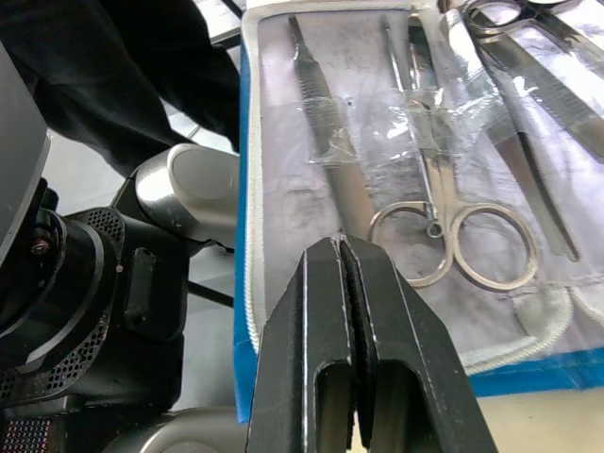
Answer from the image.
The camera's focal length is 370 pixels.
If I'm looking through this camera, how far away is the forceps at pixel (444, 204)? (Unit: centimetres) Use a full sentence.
The distance from the camera to the forceps at pixel (444, 204) is 10.9 centimetres.
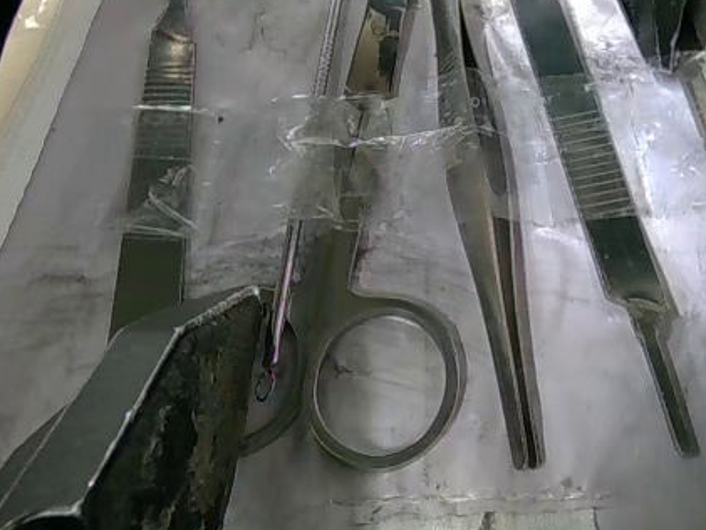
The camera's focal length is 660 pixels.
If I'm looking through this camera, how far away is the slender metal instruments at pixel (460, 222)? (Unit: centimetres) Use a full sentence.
The distance from the camera to the slender metal instruments at pixel (460, 222) is 10.7 centimetres.
